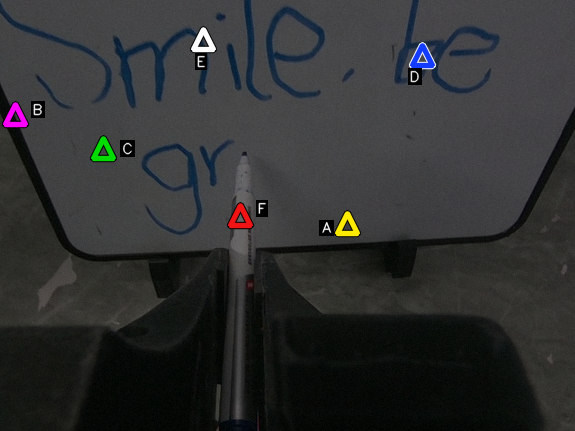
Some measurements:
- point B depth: 0.184m
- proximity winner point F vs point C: point F
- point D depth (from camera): 0.188m
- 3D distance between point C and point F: 0.096m
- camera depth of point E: 0.173m
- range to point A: 0.249m
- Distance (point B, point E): 0.102m
